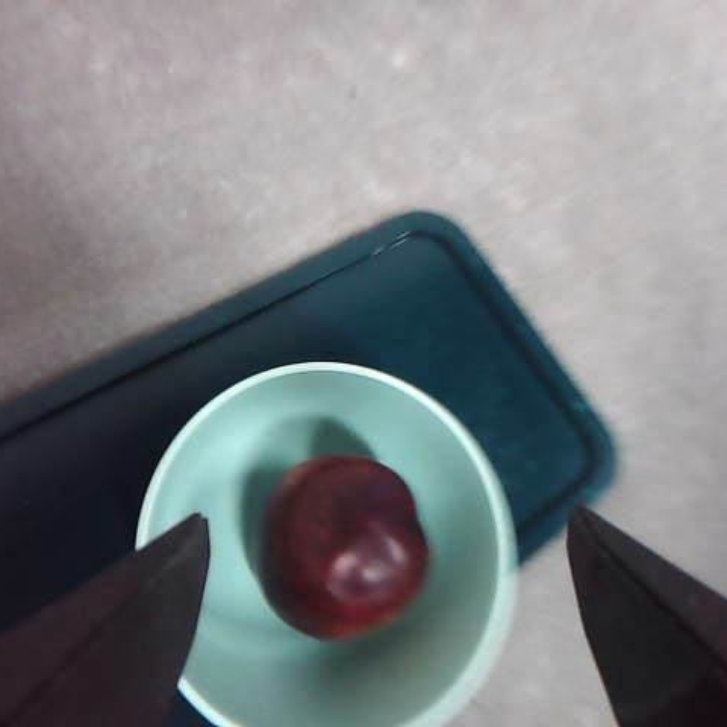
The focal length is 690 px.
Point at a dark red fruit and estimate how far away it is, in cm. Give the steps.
Pixel: (344, 544)
Endpoints: (344, 456), (344, 636)
Span in the image = 636 - 456 = 180 px
True span ≈ 5.9 cm
Distance = focal length · true span / span in the image = 690 · 5.9 / 180 = 22.6 cm
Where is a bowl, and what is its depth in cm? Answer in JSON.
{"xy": [371, 415], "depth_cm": 27.4}
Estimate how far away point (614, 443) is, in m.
0.327
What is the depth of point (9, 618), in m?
0.235
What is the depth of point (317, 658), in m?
0.247
